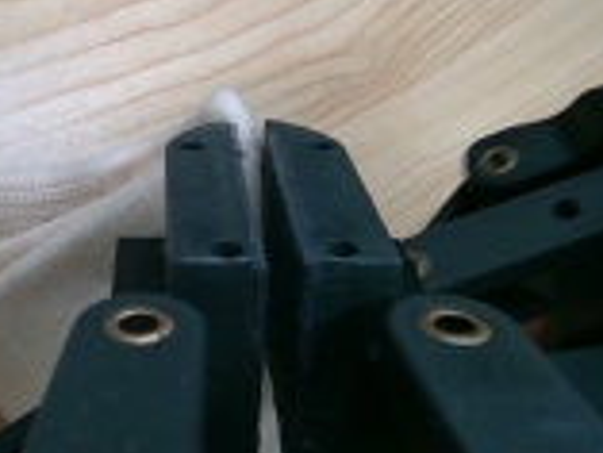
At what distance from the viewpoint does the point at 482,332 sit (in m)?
0.072

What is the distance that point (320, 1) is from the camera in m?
0.247

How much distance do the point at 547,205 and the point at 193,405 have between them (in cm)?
7.9

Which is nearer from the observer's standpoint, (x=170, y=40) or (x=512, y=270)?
(x=512, y=270)

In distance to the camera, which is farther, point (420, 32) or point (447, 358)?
point (420, 32)

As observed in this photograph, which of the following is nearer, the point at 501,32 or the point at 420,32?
the point at 420,32

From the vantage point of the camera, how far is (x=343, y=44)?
0.242 metres

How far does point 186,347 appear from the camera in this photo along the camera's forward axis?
6.7 cm

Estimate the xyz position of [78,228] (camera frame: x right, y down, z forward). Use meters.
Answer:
(-0.028, 0.000, 0.104)

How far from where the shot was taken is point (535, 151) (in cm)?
13.3

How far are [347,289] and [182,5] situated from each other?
153 mm

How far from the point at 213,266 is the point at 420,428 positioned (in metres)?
0.024

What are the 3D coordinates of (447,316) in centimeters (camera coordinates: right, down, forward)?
(1.2, 0.7, 7.4)

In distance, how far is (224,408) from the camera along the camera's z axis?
0.082 meters

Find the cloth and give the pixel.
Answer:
(5, 243)

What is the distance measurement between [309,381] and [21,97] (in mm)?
113

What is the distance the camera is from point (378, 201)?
212mm

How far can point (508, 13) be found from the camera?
0.309 metres
